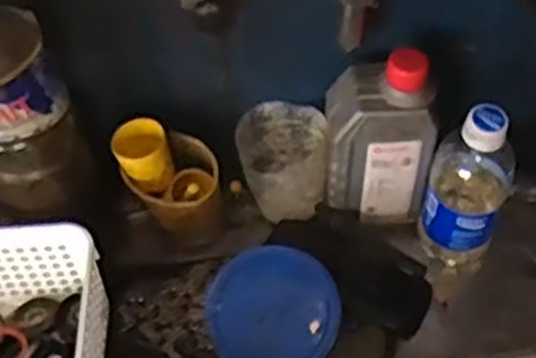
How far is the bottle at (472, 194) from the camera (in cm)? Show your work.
Edge pixels: (497, 105), (444, 263)
Real size ~ 13.0 cm
Apparent size = sqrt((497 - 444)**2 + (263 - 105)**2) = 167 px
Focal length ~ 810 px
Distance = focal length * real size / apparent size = 810 * 13.0 / 167 = 63.1 cm
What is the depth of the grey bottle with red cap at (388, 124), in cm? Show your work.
Edge pixels: (398, 47), (400, 224)
Real size ~ 13.7 cm
Apparent size = sqrt((400 - 398)**2 + (224 - 47)**2) = 177 px
Distance = focal length * real size / apparent size = 810 * 13.7 / 177 = 62.7 cm
